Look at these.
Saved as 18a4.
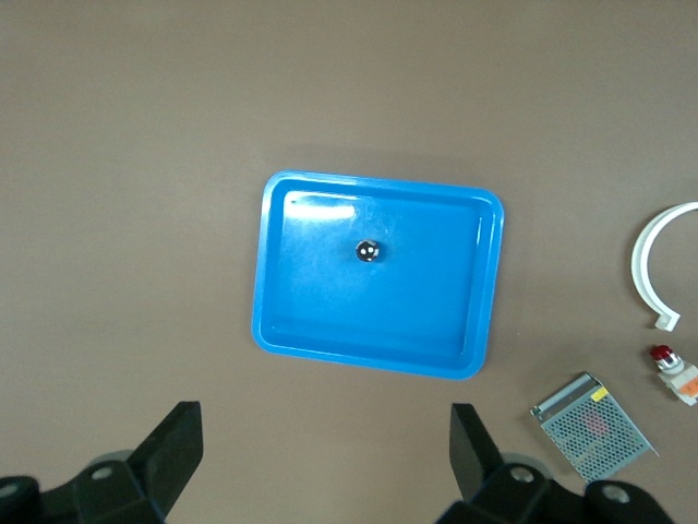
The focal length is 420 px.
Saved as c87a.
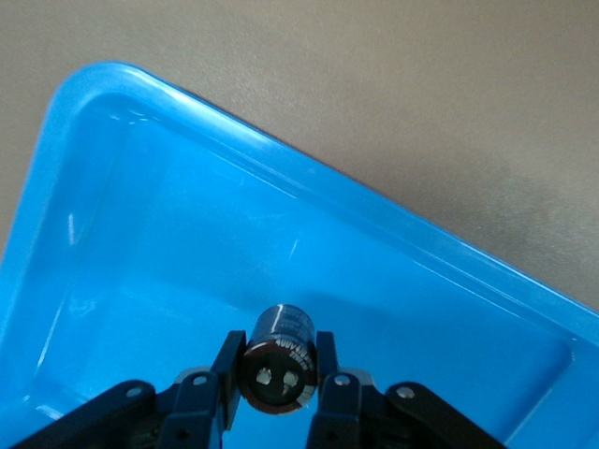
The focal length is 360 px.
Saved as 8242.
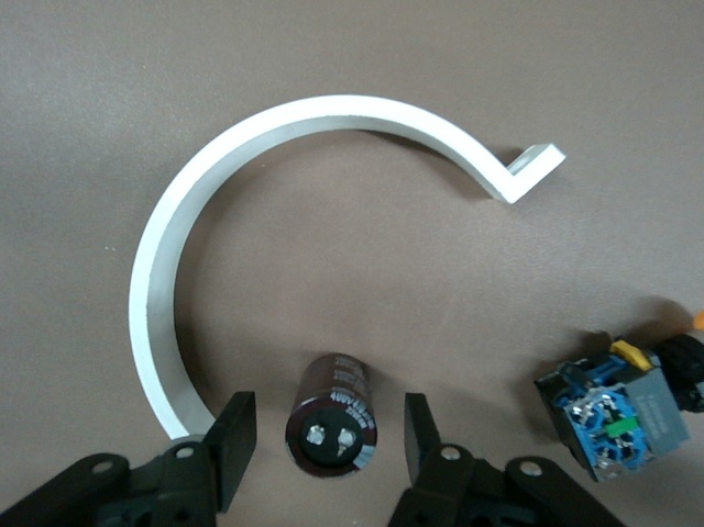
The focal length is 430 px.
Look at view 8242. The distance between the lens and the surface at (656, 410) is 156 mm.
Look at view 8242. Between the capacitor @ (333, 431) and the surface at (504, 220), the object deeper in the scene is the surface at (504, 220).
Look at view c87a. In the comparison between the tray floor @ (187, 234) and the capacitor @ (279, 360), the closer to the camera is the capacitor.
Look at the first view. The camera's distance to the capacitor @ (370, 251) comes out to 579 mm.
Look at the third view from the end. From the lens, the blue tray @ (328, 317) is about 630 mm away.
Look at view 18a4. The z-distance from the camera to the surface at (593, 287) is 588 mm.
